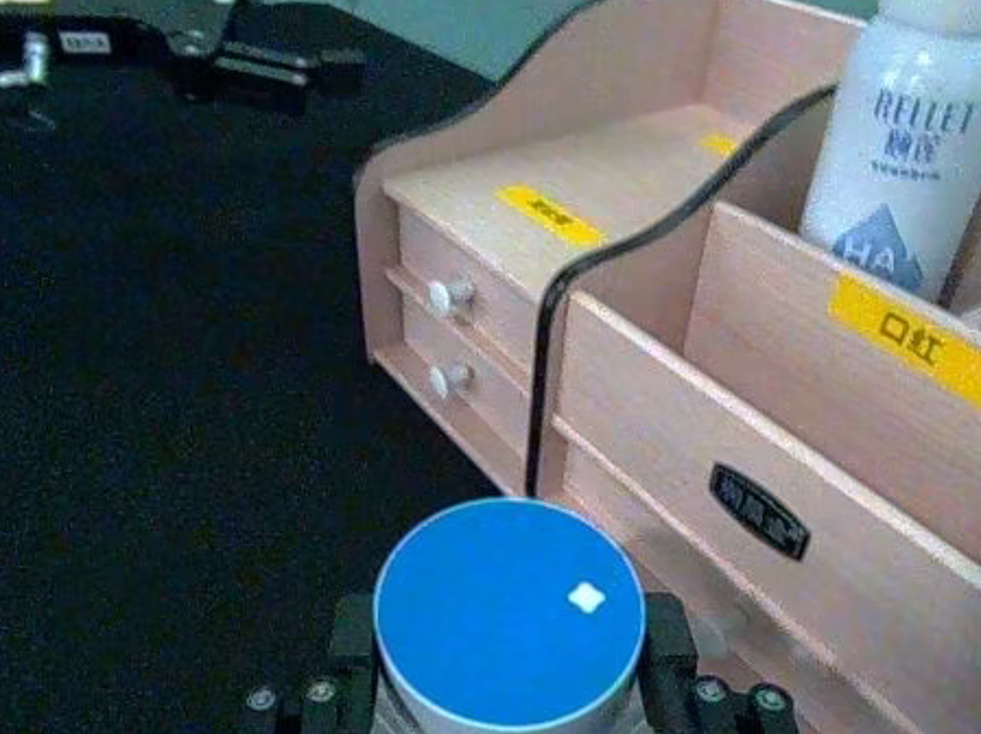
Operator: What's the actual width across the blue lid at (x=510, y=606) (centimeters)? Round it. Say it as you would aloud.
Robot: Five centimetres
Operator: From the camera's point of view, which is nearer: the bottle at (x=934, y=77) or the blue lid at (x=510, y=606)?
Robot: The blue lid
